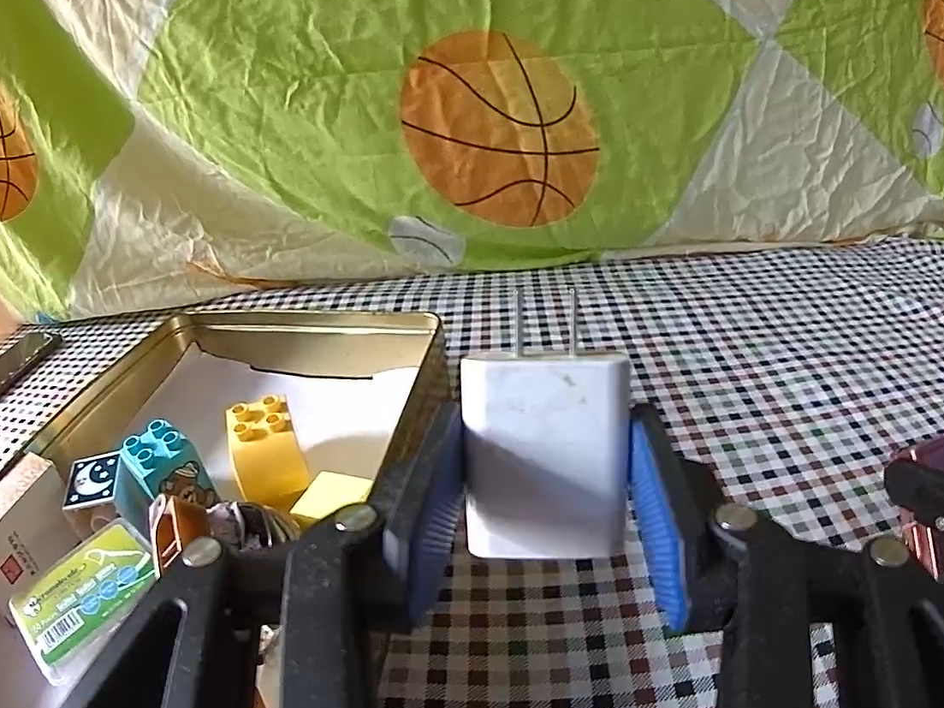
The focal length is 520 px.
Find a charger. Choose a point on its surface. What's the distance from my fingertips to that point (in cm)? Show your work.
Where the fingertips would meet: at (543, 421), depth ≈ 13.1 cm
Charger: at (548, 420), depth ≈ 10.9 cm
Forward = object depth - fingertip depth = 10.9 - 13.1 = -2.2 cm
Right of the fingertips ≈ 0.1 cm
Down from the fingertips ≈ -0.6 cm
Total distance = √(forward² + right² + down²) = √((-2.2)² + 0.1² + (-0.6)²) = 2.3 cm
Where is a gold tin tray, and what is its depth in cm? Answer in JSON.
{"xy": [310, 343], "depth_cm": 29.7}
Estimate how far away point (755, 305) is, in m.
0.392
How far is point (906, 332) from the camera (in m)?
0.341
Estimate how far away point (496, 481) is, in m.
0.109
